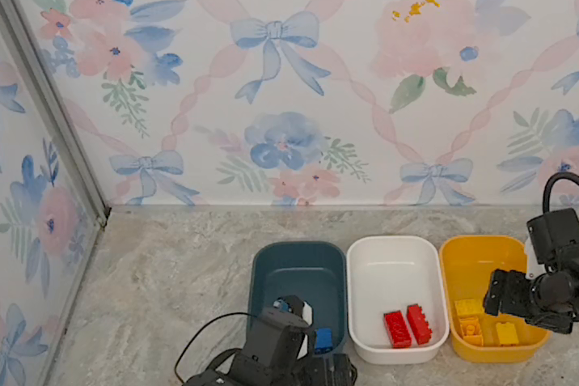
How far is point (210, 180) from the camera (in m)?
1.218
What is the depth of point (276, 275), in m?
1.111
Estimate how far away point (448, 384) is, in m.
0.986
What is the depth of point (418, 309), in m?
1.048
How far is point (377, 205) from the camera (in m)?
1.273
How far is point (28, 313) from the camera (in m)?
0.996
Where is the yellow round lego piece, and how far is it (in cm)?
(469, 326), 100.6 cm
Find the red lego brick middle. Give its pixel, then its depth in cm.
(423, 331), 102.4 cm
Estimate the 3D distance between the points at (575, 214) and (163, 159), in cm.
78.4
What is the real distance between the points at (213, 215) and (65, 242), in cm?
28.4
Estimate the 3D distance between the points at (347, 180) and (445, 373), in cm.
44.4
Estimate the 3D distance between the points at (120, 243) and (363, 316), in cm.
50.8
